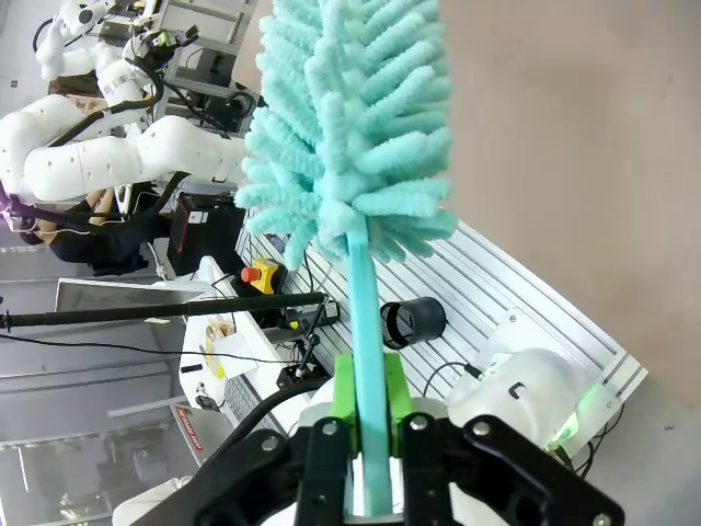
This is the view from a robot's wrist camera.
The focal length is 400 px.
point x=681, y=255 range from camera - 30.1 cm
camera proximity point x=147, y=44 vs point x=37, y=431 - Point x=147, y=44
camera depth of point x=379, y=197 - 14.2 cm
